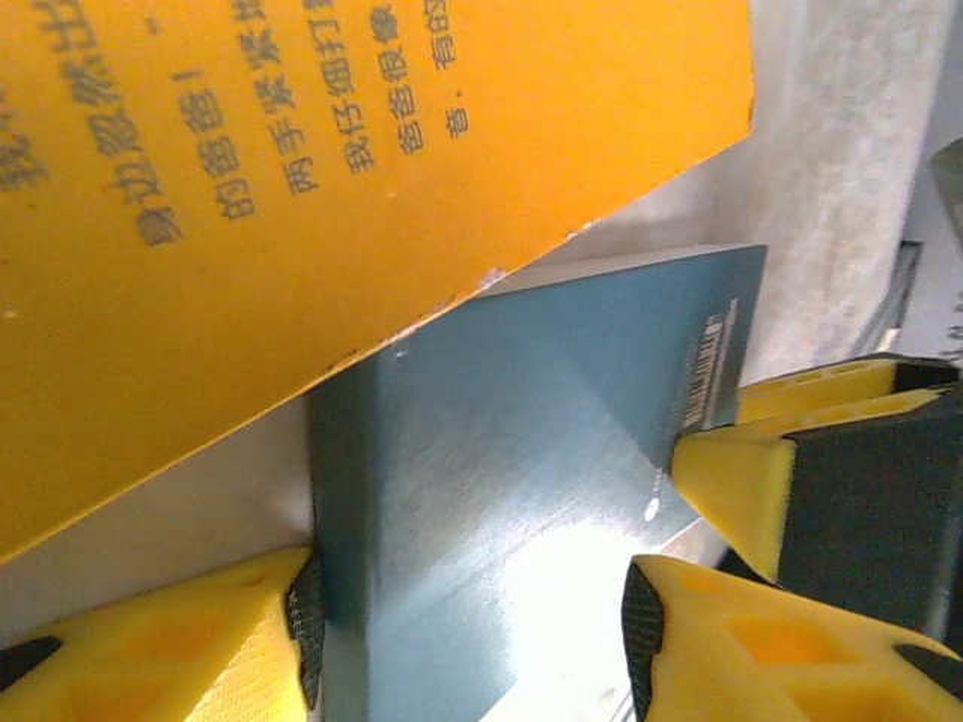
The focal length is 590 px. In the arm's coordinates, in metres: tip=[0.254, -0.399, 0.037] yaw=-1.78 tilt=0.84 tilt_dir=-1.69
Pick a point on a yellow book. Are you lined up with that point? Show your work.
Yellow book: pixel (303, 196)
Going straight down, the gripper lands at: (442, 560)
Offset right in the image ≈ -0.023 m
Offset up in the image ≈ 0.061 m
Image right, in the arm's axes = (cos(yaw), sin(yaw)) = (cos(-1.78), sin(-1.78)) = (-0.208, -0.978)
Image up, in the arm's axes = (-sin(yaw), cos(yaw)) = (0.978, -0.208)
Move = offset right × image right + offset up × image up = -0.023 × (-0.208, -0.978) + 0.061 × (0.978, -0.208) = (0.064, 0.010) m
Goal = tip + move = (0.254, -0.399) + (0.064, 0.010) = (0.318, -0.389) m
Length of the move = √(0.064² + 0.010²) = 0.065 m
Lined up (within 0.02 m)? 0.065 ≥ 0.02, so no
